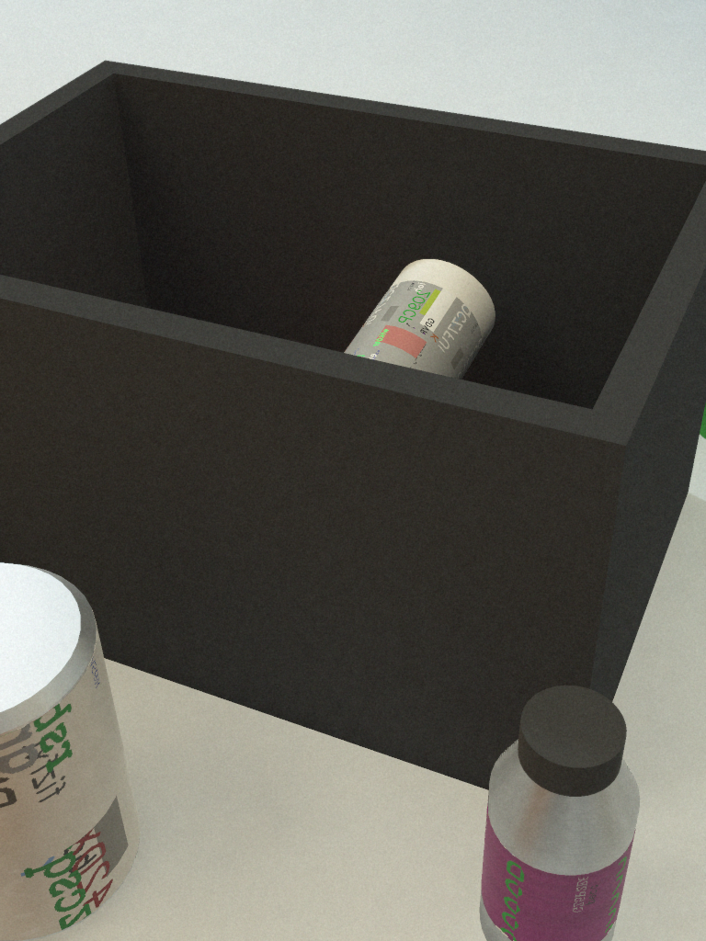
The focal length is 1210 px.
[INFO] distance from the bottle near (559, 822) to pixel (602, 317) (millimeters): 252
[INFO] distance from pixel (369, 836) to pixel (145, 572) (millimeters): 127
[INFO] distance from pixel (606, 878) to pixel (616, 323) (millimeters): 253
